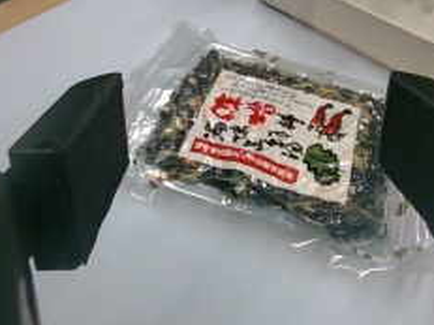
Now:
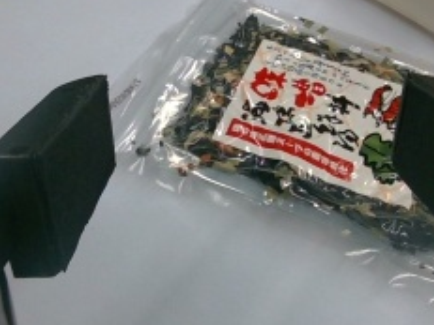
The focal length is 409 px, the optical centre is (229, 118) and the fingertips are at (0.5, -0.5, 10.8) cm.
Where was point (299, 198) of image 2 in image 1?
[252, 200]
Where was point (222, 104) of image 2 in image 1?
[187, 126]
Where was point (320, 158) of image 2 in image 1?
[269, 167]
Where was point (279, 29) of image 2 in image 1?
[236, 60]
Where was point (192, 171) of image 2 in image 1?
[162, 183]
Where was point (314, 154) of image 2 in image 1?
[265, 164]
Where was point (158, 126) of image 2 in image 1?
[132, 147]
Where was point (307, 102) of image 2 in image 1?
[259, 121]
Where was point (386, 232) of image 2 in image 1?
[324, 224]
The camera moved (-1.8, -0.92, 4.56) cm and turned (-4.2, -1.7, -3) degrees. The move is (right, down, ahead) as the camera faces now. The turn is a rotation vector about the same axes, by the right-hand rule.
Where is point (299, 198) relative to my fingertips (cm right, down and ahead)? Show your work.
Match in image 1: (252, 200)
Lens distortion: small
Without the rotation = (252, 200) rotated by (4.2, 1.7, 3) degrees = (260, 171)
Parallax in x = 260 - 299 = -39 px
Pixels from centre = 260 - 229 = 31 px
Depth = (focal length × move right - pixels from centre × move ahead) / parallax = (409 × (-1.8) - 31 × 4.56) / (-39) = (-736.2 - 141.36) / (-39) = -877.56 / (-39) = 22.5 cm
Right of the camera = (x - centre x) × depth / focal length = (299 - 229) × 22.5 / 409 = 3.9 cm
Down from the camera = (y - centre y) × depth / focal length = (198 - 118) × 22.5 / 409 = 4.4 cm
From the fingertips = (right, down, depth) - fingertips = (3.9, 4.4, 22.5) - (0.5, -0.5, 10.8) = (3.4, 4.9, 11.7) cm
Is that point where the fingertips would close? no
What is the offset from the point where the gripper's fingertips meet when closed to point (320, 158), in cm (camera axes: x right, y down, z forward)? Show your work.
Match in image 1: (269, 167)
Lens distortion: small
Without the rotation = (269, 167) rotated by (4.2, 1.7, 3) degrees = (279, 139)
Parallax in x = 279 - 320 = -41 px
Pixels from centre = 279 - 229 = 50 px
Depth = (focal length × move right - pixels from centre × move ahead) / parallax = (409 × (-1.8) - 50 × 4.56) / (-41) = (-736.2 - 228) / (-41) = -964.2 / (-41) = 23.5 cm
Right of the camera = (x - centre x) × depth / focal length = (320 - 229) × 23.5 / 409 = 5.2 cm
Down from the camera = (y - centre y) × depth / focal length = (158 - 118) × 23.5 / 409 = 2.3 cm
From the fingertips = (right, down, depth) - fingertips = (5.2, 2.3, 23.5) - (0.5, -0.5, 10.8) = (4.7, 2.8, 12.7) cm
Is that point where the fingertips would close? no
